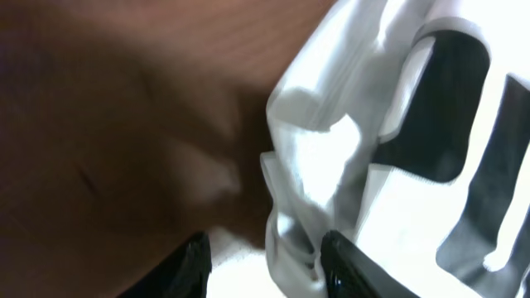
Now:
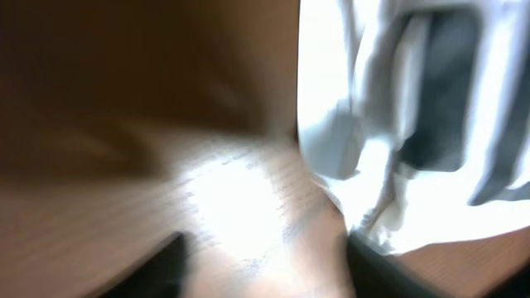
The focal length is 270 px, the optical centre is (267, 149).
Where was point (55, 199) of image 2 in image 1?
out of view
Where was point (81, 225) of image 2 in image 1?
out of view
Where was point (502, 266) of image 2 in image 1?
out of view
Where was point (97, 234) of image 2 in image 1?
out of view
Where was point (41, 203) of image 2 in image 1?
out of view
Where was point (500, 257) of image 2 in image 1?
out of view
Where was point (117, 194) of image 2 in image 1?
out of view
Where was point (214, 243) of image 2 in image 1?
out of view
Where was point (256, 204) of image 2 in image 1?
out of view
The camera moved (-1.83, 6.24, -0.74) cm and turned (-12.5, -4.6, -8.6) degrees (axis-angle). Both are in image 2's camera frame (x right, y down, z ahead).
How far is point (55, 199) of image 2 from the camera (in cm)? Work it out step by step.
In image 1: out of view, so can't triangulate
Depth by eye ≈ 11.1 cm
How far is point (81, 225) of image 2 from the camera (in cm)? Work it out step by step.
In image 1: out of view, so can't triangulate
Depth by eye ≈ 11.8 cm
